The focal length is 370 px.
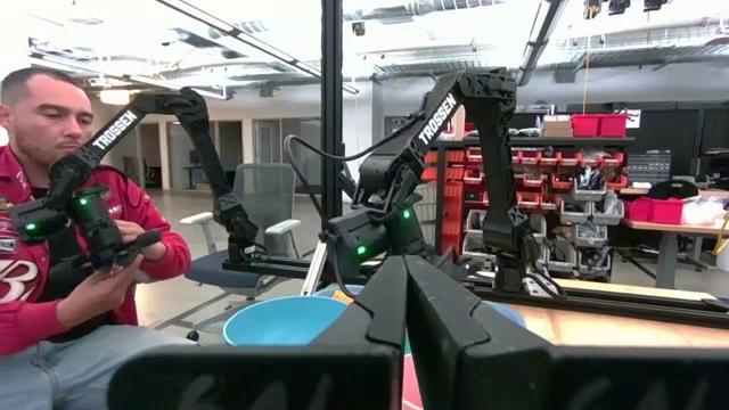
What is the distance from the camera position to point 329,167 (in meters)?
0.75

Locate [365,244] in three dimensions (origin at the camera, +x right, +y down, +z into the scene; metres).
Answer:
(-0.001, 0.047, 0.471)

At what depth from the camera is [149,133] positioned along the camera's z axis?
4469 mm

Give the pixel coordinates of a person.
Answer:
[51,246]

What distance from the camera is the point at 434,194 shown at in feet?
8.98

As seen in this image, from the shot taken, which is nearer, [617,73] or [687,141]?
[687,141]

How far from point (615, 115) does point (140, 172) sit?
481.9 centimetres

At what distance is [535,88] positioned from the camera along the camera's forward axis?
4.43m

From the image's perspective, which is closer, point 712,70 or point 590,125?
point 590,125

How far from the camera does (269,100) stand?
4.82 meters

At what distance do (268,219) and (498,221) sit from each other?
1.91 meters

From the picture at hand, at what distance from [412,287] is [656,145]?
4.61 m

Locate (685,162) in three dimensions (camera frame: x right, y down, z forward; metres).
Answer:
(3.152, -0.444, 3.580)

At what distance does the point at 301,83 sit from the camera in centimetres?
471.4

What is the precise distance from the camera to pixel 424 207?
2.84 meters

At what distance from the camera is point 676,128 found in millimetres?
3583

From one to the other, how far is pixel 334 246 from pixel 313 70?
4.50 m

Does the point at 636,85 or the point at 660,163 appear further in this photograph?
the point at 636,85
